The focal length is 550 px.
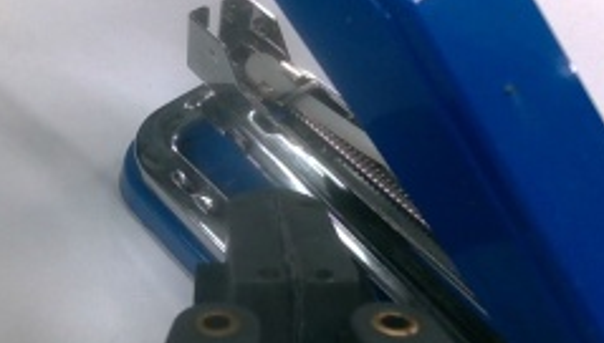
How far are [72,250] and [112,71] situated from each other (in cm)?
6.3

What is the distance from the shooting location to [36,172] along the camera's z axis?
0.132 metres

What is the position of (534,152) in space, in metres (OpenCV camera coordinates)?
(0.026, -0.002, 0.067)

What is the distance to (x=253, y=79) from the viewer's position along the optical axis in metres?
0.114

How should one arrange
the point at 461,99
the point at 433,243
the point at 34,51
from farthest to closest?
1. the point at 34,51
2. the point at 433,243
3. the point at 461,99

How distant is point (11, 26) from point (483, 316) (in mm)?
160

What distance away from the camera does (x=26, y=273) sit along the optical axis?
114 millimetres

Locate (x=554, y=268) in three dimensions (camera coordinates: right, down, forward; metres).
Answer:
(0.030, 0.012, 0.070)

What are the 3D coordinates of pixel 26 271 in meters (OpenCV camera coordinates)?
(-0.062, 0.022, 0.115)

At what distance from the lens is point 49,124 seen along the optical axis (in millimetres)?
143

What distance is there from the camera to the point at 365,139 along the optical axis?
0.352ft

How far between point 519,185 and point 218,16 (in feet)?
0.250

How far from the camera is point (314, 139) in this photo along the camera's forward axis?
4.23 inches

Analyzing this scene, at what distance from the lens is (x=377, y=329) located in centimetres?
6.2

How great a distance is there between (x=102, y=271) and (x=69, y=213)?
0.061 ft

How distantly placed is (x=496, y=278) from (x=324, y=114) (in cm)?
4.7

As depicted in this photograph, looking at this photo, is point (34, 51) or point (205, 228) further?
point (34, 51)

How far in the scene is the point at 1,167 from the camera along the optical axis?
0.431 feet

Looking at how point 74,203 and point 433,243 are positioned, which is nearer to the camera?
point 433,243

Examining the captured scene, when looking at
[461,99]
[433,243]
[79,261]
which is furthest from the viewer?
[79,261]

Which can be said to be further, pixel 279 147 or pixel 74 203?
pixel 74 203

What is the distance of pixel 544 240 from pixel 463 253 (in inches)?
0.51

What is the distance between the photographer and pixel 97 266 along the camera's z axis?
118 mm
